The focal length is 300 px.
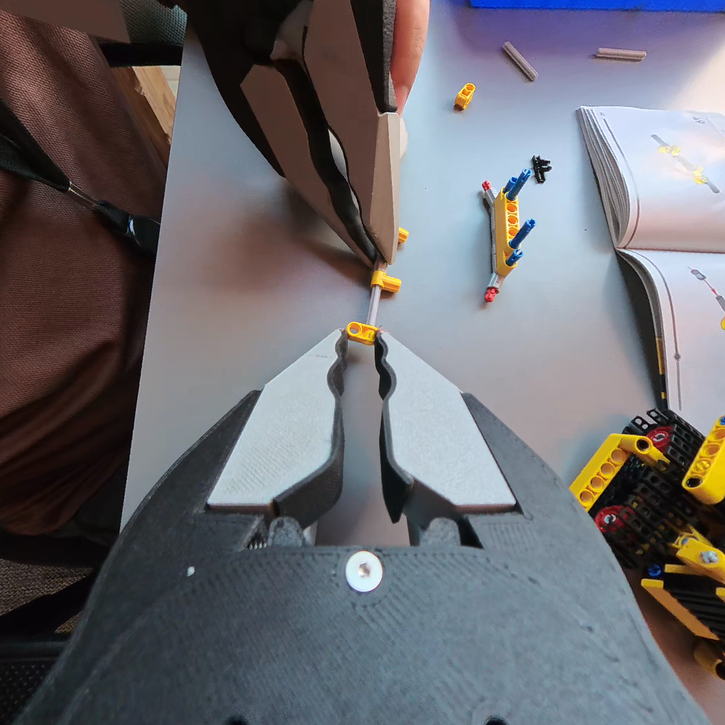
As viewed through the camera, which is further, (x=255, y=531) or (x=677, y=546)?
(x=677, y=546)

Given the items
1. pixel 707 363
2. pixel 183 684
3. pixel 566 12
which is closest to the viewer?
pixel 183 684

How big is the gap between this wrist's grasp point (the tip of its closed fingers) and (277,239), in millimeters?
81

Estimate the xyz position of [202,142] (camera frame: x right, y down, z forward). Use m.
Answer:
(-0.103, -0.141, 0.195)

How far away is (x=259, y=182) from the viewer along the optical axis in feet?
0.62

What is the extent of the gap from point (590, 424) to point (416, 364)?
0.11 meters

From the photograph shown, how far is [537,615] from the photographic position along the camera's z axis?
0.148 feet

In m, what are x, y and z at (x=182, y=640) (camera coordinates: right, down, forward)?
(-0.025, 0.039, 0.042)

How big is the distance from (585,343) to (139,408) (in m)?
0.24

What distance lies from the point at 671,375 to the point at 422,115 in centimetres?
22.3

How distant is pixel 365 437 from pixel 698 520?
0.14 meters

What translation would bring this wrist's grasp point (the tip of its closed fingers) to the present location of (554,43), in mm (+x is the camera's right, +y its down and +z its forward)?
(155, -242, 92)

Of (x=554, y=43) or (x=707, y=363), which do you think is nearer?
(x=707, y=363)

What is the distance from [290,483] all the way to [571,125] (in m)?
0.30

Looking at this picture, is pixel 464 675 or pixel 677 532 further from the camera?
pixel 677 532

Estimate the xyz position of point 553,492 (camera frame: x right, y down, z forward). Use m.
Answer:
(0.042, 0.029, 0.067)

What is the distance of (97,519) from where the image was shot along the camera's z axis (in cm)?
25.2

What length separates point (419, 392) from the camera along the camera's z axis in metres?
0.10

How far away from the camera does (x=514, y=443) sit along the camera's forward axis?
7.9cm

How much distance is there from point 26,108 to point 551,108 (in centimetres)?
32.9

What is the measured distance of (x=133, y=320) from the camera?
0.21 m

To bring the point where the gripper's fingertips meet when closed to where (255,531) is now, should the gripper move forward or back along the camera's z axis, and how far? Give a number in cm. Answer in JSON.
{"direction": "back", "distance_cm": 9.3}

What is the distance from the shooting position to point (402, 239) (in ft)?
0.57

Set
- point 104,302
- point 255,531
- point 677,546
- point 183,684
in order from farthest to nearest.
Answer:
1. point 104,302
2. point 677,546
3. point 255,531
4. point 183,684

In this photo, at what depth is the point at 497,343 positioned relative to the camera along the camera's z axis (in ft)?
0.55

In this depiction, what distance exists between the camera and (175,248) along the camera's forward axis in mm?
172

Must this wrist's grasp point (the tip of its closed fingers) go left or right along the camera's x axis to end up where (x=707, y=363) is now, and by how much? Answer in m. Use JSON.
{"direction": "right", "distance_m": 0.181}
